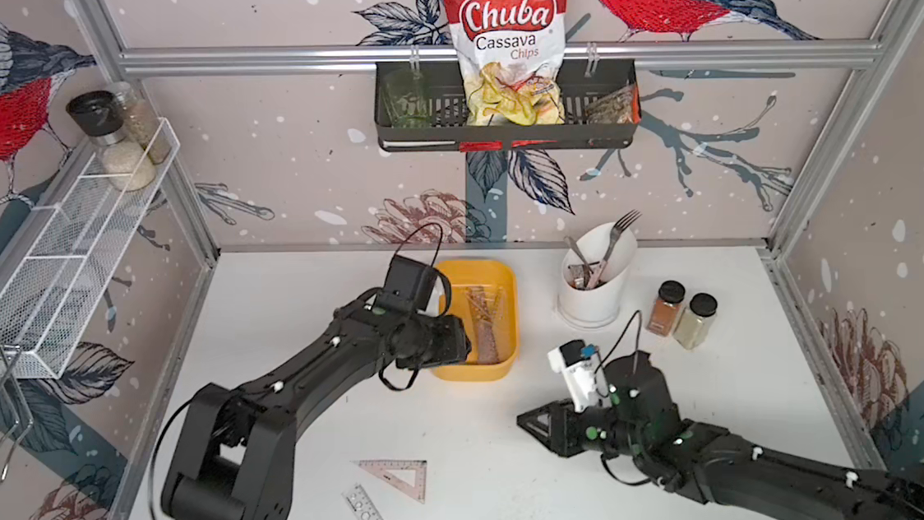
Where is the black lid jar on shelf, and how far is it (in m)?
(100, 113), 0.788 m
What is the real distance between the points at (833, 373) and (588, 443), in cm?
61.5
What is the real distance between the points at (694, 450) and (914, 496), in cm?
19.5
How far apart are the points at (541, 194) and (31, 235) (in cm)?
84.2
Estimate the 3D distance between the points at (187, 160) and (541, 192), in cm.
67.9
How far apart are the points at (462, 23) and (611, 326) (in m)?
0.575
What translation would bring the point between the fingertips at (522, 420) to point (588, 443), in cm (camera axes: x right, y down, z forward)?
7.4, 1.0, -9.3
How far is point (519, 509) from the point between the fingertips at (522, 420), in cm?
14.3
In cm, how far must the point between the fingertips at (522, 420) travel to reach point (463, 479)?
14.5
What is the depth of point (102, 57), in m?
0.922
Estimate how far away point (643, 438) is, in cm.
67.9
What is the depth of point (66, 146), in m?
0.860
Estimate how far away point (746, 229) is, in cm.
125.1
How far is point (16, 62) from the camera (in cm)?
77.4
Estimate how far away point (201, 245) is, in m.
1.233
